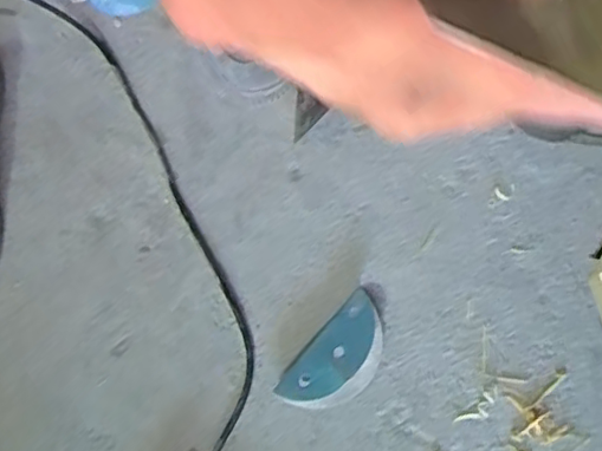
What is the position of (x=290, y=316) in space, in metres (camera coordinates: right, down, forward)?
(-0.010, 0.083, 0.643)

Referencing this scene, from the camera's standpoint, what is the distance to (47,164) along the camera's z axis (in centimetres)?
69.3

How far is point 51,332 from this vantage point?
25.45 inches

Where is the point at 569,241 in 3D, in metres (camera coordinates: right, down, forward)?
(0.237, 0.014, 0.624)

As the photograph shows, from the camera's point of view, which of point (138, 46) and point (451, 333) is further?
point (138, 46)

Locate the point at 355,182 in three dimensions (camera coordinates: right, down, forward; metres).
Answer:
(0.051, -0.041, 0.671)

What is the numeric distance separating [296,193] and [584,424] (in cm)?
32.6

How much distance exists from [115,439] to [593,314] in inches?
16.89

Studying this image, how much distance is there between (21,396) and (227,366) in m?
0.18

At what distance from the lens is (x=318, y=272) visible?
650 millimetres

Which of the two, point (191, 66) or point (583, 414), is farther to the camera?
point (191, 66)

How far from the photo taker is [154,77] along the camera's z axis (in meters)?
0.72

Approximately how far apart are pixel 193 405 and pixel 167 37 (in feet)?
1.19

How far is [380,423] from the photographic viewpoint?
0.61 m

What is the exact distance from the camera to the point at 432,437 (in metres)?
0.61

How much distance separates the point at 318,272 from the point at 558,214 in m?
0.22

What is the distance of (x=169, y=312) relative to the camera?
0.65 metres

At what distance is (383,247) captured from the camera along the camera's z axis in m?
0.65

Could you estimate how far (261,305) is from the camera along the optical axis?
0.65m

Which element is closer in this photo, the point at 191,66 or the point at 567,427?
the point at 567,427

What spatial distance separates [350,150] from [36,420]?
1.207 ft
